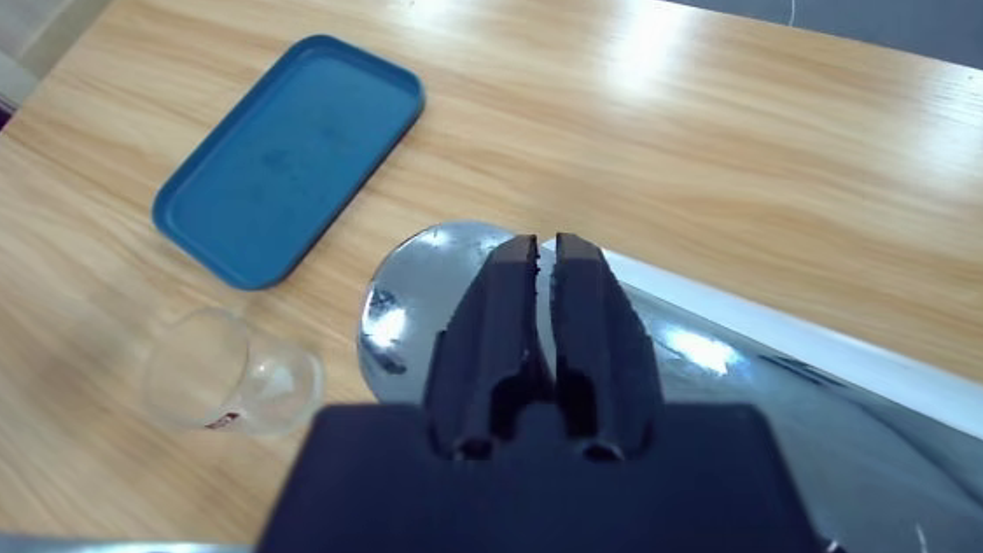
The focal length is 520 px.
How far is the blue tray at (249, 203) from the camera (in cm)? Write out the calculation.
Actual size: about 23.6 cm
Edges: (200, 261), (371, 55)
Apparent size = sqrt((371 - 200)^2 + (261 - 55)^2) = 268 px
Depth = focal length * actual size / apparent size = 520 * 23.6 / 268 = 45.8 cm
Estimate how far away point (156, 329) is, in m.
0.423
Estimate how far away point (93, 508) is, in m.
0.375
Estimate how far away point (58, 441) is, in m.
0.402
